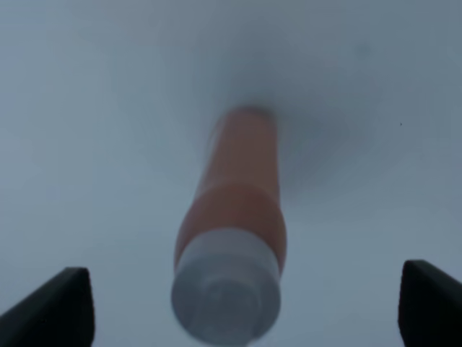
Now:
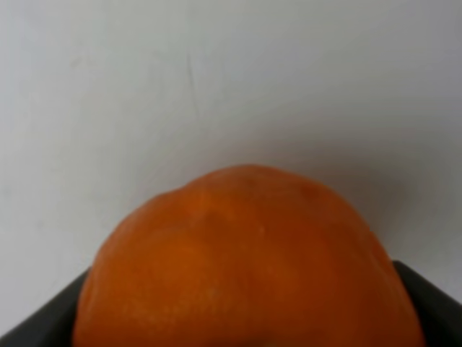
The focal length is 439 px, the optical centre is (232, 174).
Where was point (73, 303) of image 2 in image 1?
on the gripper
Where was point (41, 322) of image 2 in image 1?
on the gripper
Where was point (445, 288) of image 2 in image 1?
on the gripper
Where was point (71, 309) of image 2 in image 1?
on the gripper
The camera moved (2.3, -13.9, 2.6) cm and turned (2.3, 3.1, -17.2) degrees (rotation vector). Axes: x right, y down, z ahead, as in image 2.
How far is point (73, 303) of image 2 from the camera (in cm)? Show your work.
In image 1: it moves with the camera, so can't triangulate
Estimated depth ≈ 10.0 cm
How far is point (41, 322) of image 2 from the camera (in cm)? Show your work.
In image 1: it moves with the camera, so can't triangulate
Estimated depth ≈ 9.1 cm
